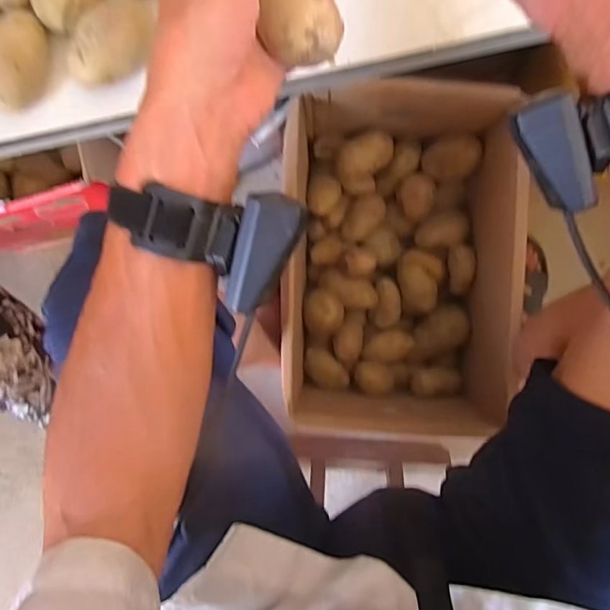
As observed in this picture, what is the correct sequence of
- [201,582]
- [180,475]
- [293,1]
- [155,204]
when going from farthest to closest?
[201,582] → [180,475] → [293,1] → [155,204]

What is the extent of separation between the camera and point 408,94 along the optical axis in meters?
0.575

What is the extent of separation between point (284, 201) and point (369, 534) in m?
0.311

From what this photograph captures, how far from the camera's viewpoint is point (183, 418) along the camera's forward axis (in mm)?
286

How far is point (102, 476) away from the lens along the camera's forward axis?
10.62 inches

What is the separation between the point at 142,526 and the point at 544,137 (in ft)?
1.073

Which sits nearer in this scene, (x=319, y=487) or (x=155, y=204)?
(x=155, y=204)

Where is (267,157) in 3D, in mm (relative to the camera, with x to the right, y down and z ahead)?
(-59, -235, 760)

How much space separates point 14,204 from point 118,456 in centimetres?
45.1

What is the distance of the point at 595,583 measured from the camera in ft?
1.130

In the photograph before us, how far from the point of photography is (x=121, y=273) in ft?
0.850

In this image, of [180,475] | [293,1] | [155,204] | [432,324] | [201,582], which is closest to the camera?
[155,204]

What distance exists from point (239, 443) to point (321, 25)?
11.53 inches

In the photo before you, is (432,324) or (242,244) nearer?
(242,244)

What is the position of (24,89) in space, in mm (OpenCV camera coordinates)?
(-234, -179, 396)

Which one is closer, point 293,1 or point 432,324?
point 293,1

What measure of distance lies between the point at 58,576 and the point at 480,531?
1.074 feet

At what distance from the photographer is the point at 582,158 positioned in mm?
272

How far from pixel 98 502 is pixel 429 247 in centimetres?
58.1

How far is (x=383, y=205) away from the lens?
0.706m

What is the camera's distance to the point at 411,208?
0.705 meters

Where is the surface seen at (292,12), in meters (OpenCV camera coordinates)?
(-0.007, -0.167, 0.271)

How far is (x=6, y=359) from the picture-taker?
630 millimetres
